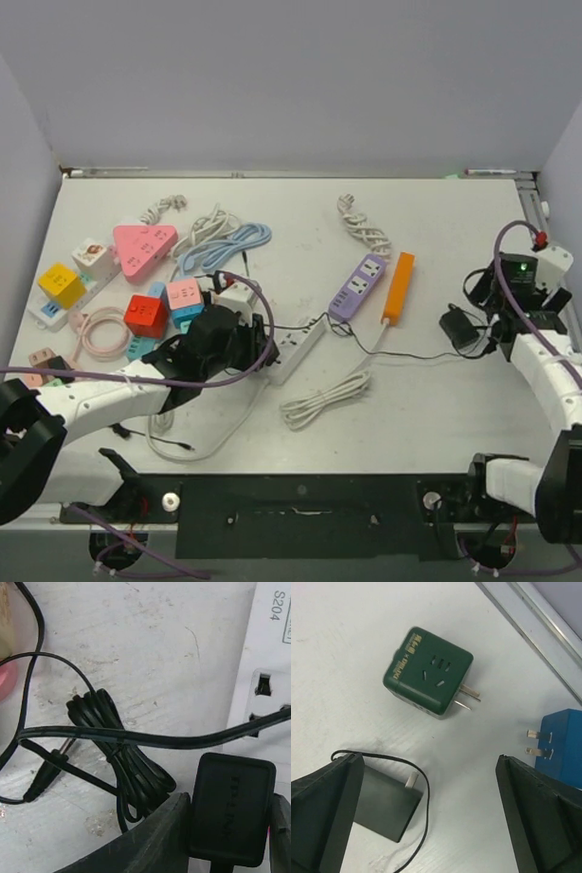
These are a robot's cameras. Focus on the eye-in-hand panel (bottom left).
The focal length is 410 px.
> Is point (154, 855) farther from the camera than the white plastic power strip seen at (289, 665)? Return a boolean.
False
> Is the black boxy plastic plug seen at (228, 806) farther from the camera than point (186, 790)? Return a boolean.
False
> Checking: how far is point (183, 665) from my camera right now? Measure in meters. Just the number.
0.216
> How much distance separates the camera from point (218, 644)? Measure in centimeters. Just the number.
21.8
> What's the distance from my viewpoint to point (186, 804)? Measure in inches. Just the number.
5.3
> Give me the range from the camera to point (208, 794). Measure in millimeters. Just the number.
133
